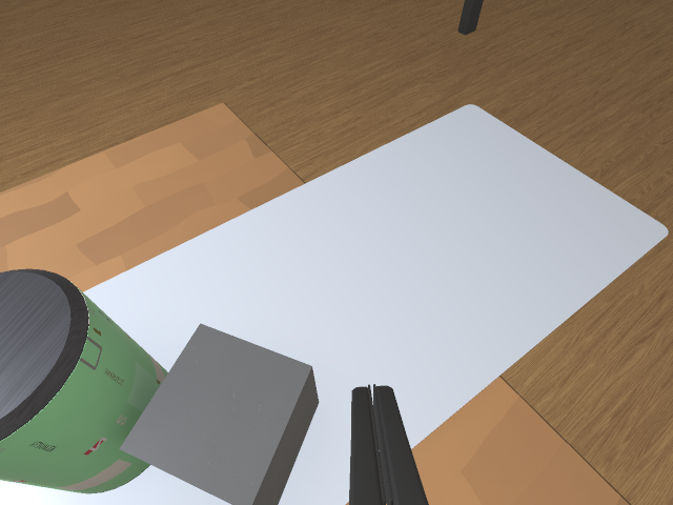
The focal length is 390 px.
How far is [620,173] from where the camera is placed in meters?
1.53

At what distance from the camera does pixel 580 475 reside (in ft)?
0.70

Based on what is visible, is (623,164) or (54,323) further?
(623,164)

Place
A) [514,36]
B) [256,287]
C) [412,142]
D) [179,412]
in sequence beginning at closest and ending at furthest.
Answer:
[179,412]
[256,287]
[412,142]
[514,36]

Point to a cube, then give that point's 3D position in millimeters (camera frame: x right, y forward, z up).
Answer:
(228, 419), at (-47, 171, -73)

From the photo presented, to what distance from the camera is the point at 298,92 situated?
6.213 feet

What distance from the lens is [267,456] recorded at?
0.16 m

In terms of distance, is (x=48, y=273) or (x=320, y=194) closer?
(x=48, y=273)

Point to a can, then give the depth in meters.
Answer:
[67,387], 0.140 meters

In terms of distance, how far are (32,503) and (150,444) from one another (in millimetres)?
105

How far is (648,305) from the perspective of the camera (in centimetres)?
119.2

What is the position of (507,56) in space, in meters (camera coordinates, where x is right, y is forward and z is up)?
(0.898, 2.058, 1.031)

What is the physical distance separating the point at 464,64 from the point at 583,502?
2.18 meters

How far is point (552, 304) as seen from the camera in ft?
0.89

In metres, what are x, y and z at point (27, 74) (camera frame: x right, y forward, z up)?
(-1.599, 2.028, 0.924)

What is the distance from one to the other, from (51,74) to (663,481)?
2.90 meters

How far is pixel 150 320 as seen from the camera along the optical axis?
0.27 metres

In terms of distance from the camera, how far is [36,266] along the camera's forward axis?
0.980 ft

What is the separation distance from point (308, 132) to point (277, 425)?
1658mm
